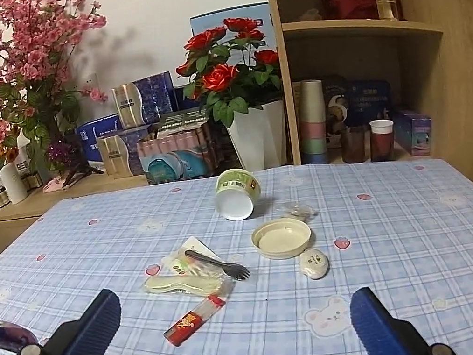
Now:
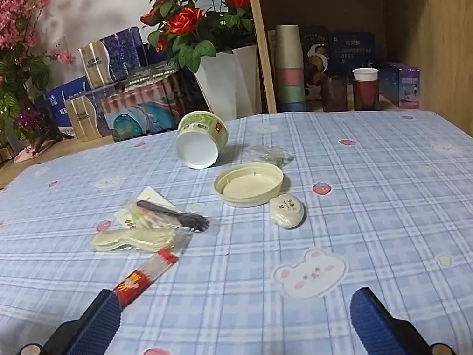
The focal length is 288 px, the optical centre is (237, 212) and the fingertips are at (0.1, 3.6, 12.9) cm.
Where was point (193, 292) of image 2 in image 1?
[240, 330]
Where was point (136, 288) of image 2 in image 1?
[192, 327]
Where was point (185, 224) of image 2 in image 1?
[229, 273]
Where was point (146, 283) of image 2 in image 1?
[200, 322]
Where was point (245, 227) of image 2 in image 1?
[280, 277]
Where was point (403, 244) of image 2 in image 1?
[406, 292]
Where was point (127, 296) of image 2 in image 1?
[184, 333]
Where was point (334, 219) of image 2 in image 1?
[351, 270]
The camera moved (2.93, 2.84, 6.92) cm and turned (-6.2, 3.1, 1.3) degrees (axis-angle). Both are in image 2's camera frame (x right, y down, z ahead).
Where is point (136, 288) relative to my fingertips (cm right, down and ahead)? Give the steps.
Match in image 1: (192, 327)
Lens distortion: too large to triangulate
Depth by eye ≈ 25.8 cm
Right of the camera ≈ -9.6 cm
Down from the camera ≈ 7.4 cm
From the fingertips = (right, down, depth) - fingertips = (-9.6, 7.4, 25.8) - (0.1, 3.6, 12.9) = (-9.7, 3.8, 12.9) cm
Between the fingers? no
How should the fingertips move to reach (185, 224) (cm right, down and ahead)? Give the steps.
Match in image 1: (229, 273)
Lens distortion: small
Without the rotation = (229, 273) rotated by (6.2, -3.1, -1.3) degrees = (215, 242)
Disparity in x = 215 - 185 = 30 px
Pixels from centre = 215 - 237 = -22 px
Depth = (focal length · move right - pixels from centre · move ahead) / disparity = (288 · 2.93 - (-22) · 6.92) / 30 = (843.84 - (-152.24)) / 30 = 996.08 / 30 = 33.2 cm
Right of the camera = (x - centre x) · depth / focal length = (185 - 237) · 33.2 / 288 = -6.0 cm
Down from the camera = (y - centre y) · depth / focal length = (224 - 212) · 33.2 / 288 = 1.4 cm
From the fingertips = (right, down, depth) - fingertips = (-6.0, 1.4, 33.2) - (0.1, 3.6, 12.9) = (-6.1, -2.2, 20.3) cm
Between the fingers? no
